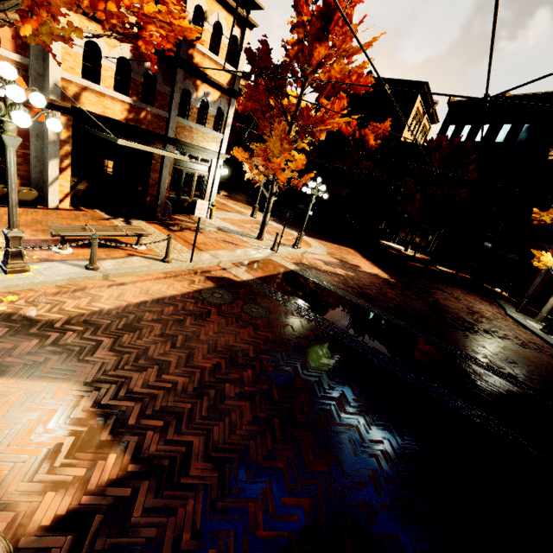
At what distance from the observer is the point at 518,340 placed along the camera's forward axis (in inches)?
467

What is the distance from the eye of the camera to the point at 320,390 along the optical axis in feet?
17.5

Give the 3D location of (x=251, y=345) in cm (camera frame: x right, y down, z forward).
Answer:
(-54, 149, 601)

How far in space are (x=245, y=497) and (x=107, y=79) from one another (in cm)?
1241

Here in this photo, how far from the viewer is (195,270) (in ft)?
28.5

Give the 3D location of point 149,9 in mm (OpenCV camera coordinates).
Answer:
(-1833, -3834, 3977)

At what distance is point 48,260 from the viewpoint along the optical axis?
6492 millimetres

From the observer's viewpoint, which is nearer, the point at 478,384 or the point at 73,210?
the point at 478,384

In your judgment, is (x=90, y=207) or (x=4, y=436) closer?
(x=4, y=436)

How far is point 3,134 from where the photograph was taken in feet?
15.4

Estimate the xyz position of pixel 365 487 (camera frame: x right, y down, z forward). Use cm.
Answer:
(123, 290, 380)

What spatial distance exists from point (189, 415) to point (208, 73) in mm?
13493

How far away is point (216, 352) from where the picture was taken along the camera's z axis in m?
5.46

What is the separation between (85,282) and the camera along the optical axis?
20.8 feet

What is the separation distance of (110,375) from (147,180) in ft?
33.6

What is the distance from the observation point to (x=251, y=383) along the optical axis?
4.96 m

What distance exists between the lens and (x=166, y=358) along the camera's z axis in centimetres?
491

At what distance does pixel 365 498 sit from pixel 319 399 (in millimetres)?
1622

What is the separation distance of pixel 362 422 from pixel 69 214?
10.9 meters

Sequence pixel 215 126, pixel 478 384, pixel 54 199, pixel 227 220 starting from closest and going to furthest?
1. pixel 478 384
2. pixel 54 199
3. pixel 215 126
4. pixel 227 220

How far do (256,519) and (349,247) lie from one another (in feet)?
62.5

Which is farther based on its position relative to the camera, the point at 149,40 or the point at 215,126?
the point at 215,126

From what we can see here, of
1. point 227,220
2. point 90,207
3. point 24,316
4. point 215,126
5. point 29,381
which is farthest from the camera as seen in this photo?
point 227,220
